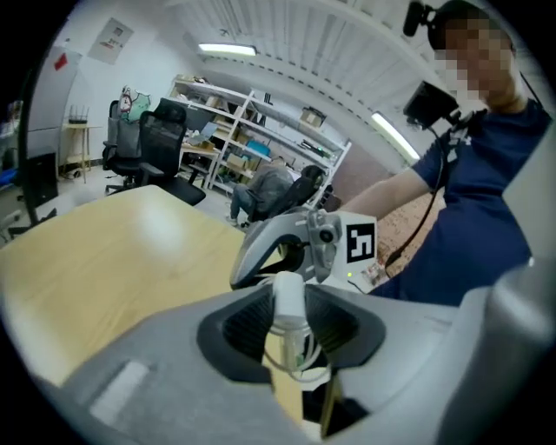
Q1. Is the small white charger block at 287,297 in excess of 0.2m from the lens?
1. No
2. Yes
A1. 1.

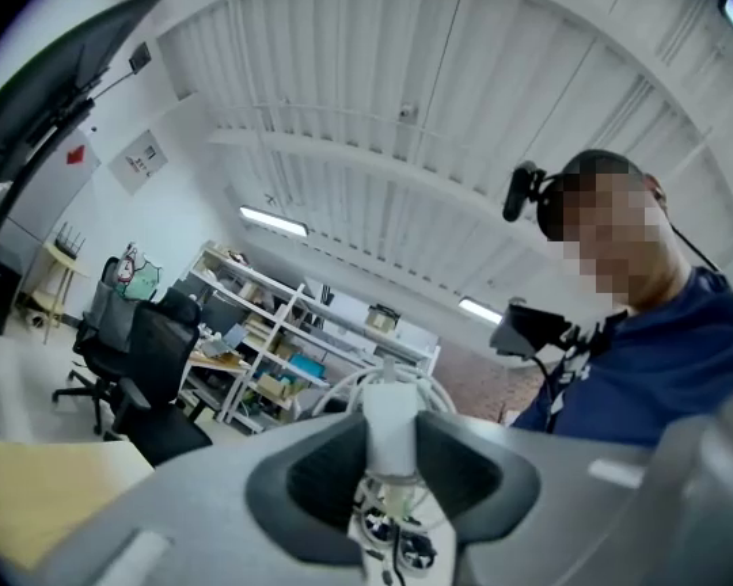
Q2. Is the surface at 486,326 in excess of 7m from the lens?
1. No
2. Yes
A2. 1.

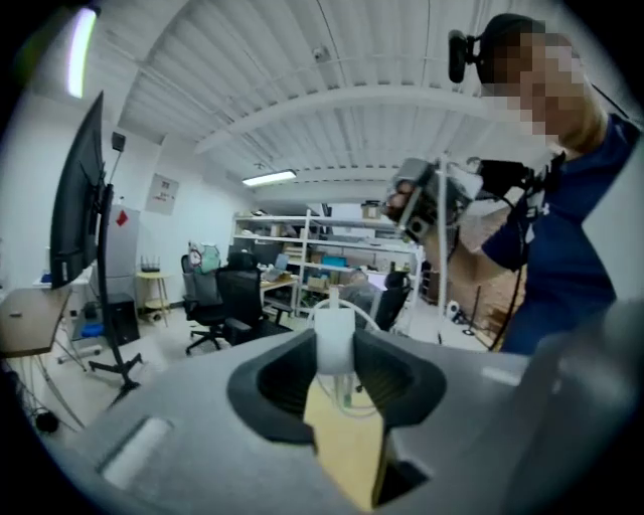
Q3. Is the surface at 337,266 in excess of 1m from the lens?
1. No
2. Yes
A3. 2.

